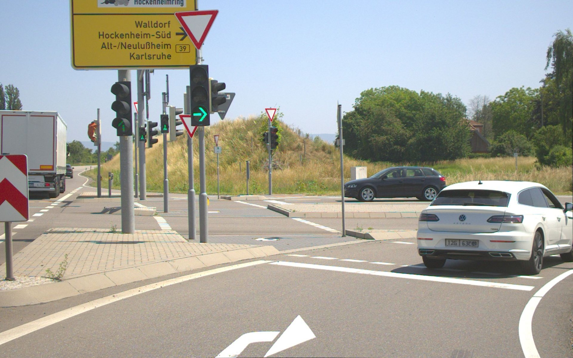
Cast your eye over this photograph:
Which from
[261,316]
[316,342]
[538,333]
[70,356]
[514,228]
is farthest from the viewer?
[514,228]

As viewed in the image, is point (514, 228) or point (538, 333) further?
point (514, 228)

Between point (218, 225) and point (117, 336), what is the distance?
1741 cm

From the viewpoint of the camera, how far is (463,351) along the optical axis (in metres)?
8.63

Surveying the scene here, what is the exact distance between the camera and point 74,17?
69.4 ft

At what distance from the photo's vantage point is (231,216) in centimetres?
3133

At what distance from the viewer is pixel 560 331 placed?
9946 mm

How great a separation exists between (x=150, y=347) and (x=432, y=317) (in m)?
3.37

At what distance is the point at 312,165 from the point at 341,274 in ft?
169

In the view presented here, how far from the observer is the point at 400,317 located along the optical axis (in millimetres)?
10650

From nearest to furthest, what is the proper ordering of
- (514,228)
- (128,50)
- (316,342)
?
(316,342), (514,228), (128,50)

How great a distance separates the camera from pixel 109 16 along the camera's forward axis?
21289 millimetres

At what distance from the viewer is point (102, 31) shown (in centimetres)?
2127

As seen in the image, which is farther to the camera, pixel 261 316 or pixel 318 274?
pixel 318 274

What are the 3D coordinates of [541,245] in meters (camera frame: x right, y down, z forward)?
(3.85, 1.05, 15.33)

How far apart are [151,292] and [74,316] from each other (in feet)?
7.17

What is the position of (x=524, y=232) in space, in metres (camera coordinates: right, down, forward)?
(3.46, 0.82, 14.79)

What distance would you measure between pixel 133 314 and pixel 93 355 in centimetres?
224

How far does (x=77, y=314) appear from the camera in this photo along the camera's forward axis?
10.5 metres

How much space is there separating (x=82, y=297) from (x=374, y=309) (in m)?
3.37

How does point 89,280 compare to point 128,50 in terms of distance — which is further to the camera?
point 128,50

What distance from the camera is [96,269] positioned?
13.6m

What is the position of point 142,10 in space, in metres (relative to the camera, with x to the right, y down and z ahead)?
(-2.98, -3.42, 21.40)
